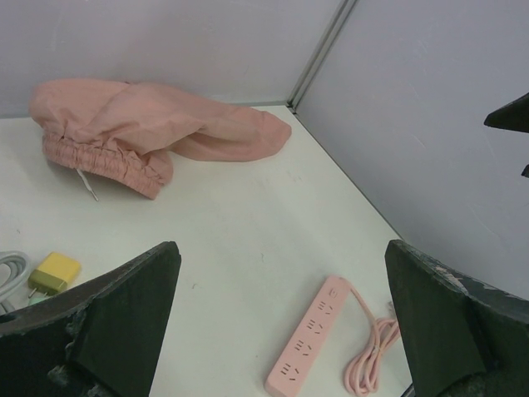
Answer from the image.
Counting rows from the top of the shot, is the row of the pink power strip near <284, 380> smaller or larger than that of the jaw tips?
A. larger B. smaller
A
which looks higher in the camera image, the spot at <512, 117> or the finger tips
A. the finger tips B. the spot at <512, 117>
B
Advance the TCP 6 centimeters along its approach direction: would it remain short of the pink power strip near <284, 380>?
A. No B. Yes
A
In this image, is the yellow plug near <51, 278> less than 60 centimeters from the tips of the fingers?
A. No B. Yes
B
